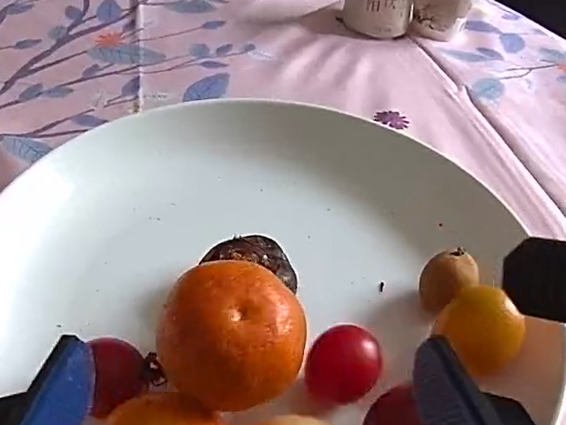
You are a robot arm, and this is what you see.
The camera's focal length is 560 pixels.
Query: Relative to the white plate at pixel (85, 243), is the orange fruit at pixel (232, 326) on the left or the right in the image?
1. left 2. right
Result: 2. right
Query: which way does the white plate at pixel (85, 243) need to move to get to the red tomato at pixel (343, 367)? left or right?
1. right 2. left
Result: 1. right
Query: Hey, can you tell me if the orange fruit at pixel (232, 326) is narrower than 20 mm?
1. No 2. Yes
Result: 1. No
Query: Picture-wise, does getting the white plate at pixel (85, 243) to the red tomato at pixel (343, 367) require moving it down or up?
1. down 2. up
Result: 1. down
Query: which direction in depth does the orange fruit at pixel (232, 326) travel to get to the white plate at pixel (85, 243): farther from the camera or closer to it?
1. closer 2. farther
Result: 2. farther
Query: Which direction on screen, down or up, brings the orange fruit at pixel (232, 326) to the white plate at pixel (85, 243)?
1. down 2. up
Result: 2. up
